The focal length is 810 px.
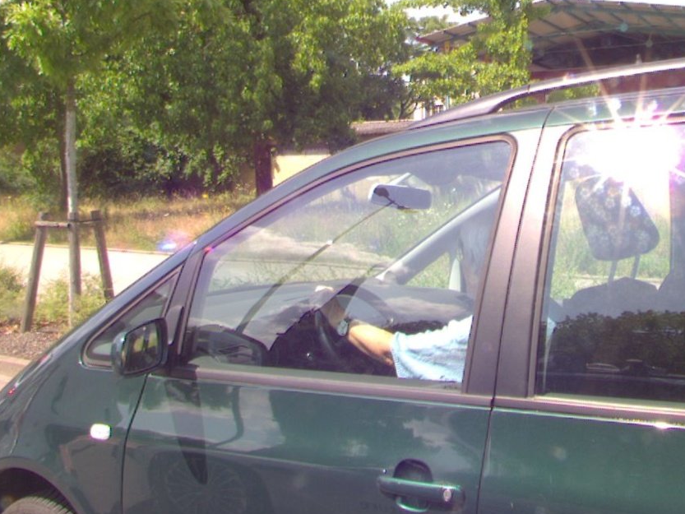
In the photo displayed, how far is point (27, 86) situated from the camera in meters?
8.09

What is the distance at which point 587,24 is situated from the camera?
4651 cm

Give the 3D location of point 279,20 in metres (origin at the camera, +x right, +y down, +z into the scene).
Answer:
(-1.65, -6.05, 21.36)

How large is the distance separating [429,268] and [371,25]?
14565 millimetres

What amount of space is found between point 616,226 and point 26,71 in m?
7.38

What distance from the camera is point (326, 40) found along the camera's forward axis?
60.7ft

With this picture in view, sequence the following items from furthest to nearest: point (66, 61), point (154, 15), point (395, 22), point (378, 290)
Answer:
point (395, 22) > point (154, 15) > point (66, 61) > point (378, 290)

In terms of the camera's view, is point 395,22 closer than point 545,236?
No

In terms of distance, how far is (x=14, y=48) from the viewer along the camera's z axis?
25.6 feet

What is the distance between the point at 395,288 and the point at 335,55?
64.2 ft

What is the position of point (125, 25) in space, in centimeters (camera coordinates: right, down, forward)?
(-216, -224, 822)

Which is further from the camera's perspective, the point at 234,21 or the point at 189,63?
the point at 189,63

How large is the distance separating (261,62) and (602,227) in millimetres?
18153

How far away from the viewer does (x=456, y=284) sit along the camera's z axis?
11.2ft

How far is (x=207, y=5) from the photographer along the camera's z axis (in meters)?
8.74

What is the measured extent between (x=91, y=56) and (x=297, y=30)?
11798 mm

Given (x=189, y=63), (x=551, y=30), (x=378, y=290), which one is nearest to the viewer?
(x=378, y=290)

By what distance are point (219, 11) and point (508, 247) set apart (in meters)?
7.61

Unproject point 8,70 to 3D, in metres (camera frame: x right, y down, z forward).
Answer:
(-3.11, -1.69, 7.81)

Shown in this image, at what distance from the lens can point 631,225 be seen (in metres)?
1.64

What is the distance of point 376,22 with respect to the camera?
17.3 metres

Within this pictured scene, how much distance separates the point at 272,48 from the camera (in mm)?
19268

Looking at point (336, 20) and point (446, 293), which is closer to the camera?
point (446, 293)
